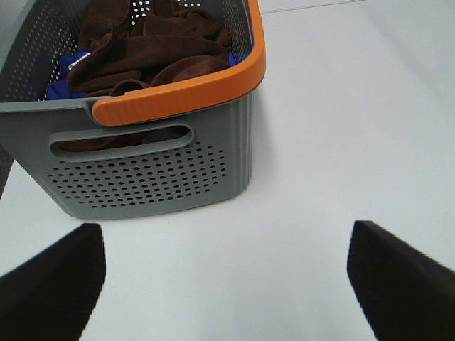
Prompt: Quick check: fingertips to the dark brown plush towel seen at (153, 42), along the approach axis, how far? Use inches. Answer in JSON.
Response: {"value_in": 13.8}

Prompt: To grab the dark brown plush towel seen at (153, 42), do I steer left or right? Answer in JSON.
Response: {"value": "left"}

